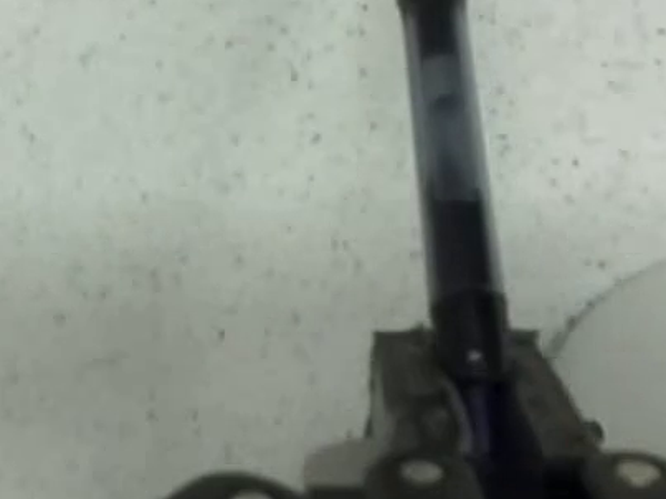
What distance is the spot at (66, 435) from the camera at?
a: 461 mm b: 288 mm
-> b: 288 mm
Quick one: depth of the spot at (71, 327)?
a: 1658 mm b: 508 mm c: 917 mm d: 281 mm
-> d: 281 mm
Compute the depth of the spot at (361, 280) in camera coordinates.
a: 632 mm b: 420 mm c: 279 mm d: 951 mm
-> c: 279 mm
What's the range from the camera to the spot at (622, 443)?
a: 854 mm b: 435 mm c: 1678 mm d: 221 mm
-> d: 221 mm
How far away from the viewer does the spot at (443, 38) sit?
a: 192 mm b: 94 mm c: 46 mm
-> a: 192 mm
